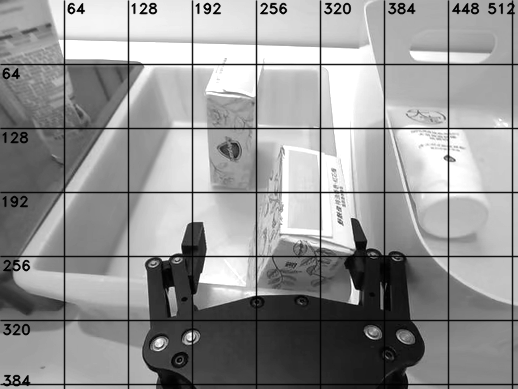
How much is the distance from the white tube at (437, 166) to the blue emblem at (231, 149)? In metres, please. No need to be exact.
0.16 meters.
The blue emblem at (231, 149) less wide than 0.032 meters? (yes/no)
Yes.
